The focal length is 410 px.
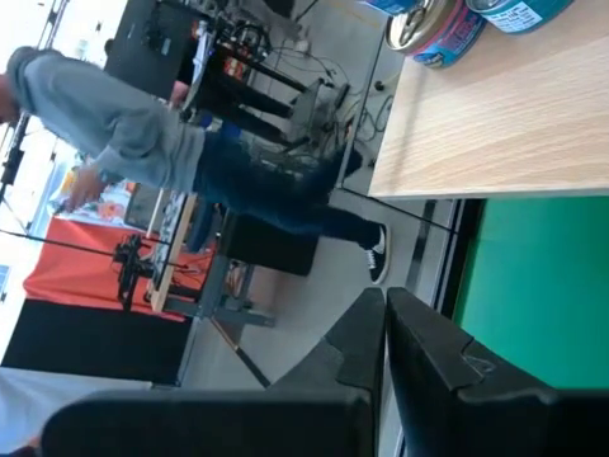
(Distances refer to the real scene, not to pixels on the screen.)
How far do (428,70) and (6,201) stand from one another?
4.72 m

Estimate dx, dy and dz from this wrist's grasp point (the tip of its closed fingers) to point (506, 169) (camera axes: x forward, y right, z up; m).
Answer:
(0.139, 0.106, 0.057)

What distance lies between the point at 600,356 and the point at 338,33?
3.58m

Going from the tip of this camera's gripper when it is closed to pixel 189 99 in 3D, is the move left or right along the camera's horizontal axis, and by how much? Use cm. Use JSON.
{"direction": "left", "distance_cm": 79.9}

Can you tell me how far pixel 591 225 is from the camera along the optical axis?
33.0 cm

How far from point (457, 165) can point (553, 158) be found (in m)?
0.08

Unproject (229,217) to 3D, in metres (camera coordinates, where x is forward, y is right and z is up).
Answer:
(2.706, -0.477, 0.069)

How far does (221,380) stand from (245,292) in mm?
1062

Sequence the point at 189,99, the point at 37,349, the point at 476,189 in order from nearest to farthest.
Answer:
the point at 476,189
the point at 189,99
the point at 37,349

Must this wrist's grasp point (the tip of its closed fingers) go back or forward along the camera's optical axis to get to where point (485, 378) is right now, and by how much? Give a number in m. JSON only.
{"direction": "back", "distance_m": 0.050}

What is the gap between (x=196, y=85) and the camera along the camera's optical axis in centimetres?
285.8

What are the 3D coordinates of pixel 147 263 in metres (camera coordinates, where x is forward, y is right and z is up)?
(3.240, -1.176, -0.265)

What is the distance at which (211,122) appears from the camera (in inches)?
121.95

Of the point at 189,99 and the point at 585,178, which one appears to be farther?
the point at 189,99

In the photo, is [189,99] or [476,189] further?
[189,99]

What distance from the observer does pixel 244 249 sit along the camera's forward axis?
2.63m

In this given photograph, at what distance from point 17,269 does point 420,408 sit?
5345 millimetres

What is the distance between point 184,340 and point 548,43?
17.821 feet

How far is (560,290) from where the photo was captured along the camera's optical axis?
0.34 m

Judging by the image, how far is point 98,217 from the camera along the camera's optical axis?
4.29 metres

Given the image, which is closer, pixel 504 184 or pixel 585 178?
pixel 585 178

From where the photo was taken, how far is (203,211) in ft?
12.14

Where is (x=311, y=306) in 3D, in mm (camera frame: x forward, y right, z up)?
(2599, 49, -492)

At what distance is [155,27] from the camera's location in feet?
9.65

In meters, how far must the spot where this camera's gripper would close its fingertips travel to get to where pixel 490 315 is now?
0.34

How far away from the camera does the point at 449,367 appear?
6.2 centimetres

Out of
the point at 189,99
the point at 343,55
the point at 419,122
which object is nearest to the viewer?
the point at 419,122
